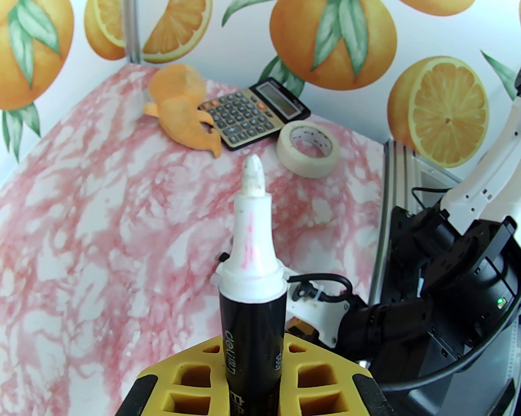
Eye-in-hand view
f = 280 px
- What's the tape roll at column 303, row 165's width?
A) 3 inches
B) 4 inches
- B) 4 inches
